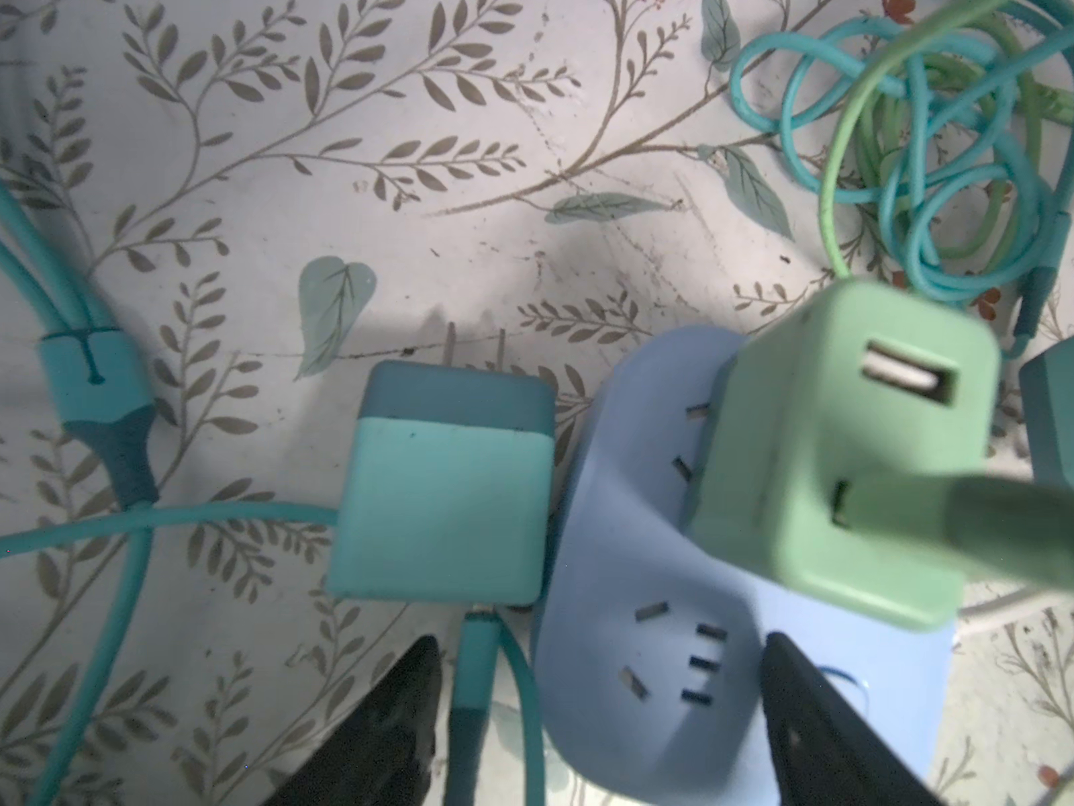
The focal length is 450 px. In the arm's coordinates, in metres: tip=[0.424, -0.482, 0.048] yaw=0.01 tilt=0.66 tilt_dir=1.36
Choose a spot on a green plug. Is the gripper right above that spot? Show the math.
Green plug: at (832, 474)
Spot straight below the gripper: (594, 664)
Offset right in the image ~ 0.021 m
Offset up in the image ~ 0.035 m
Image right, in the arm's axes = (cos(yaw), sin(yaw)) = (cos(0.01), sin(0.01)) = (1.000, 0.010)
Image up, in the arm's axes = (-sin(yaw), cos(yaw)) = (-0.010, 1.000)
Move = offset right * image right + offset up * image up = 0.021 * (1.000, 0.010) + 0.035 * (-0.010, 1.000) = (0.021, 0.035) m
New position = tip + move = (0.424, -0.482) + (0.021, 0.035) = (0.445, -0.447) m
Length of the move = sqrt(0.021**2 + 0.035**2) = 0.041 m
Lined up (within 0.02 m)? 0.041 >= 0.02, so no
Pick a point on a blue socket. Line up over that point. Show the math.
Blue socket: at (650, 629)
Spot straight below the gripper: (594, 664)
Offset right in the image ~ 0.011 m
Offset up in the image ~ 0.007 m
Image right, in the arm's axes = (cos(yaw), sin(yaw)) = (cos(0.01), sin(0.01)) = (1.000, 0.010)
Image up, in the arm's axes = (-sin(yaw), cos(yaw)) = (-0.010, 1.000)
Move = offset right * image right + offset up * image up = 0.011 * (1.000, 0.010) + 0.007 * (-0.010, 1.000) = (0.011, 0.007) m
New position = tip + move = (0.424, -0.482) + (0.011, 0.007) = (0.435, -0.475) m
Length of the move = sqrt(0.011**2 + 0.007**2) = 0.013 m
Lined up before the move (within 0.02 m)? 0.013 < 0.02, so yes
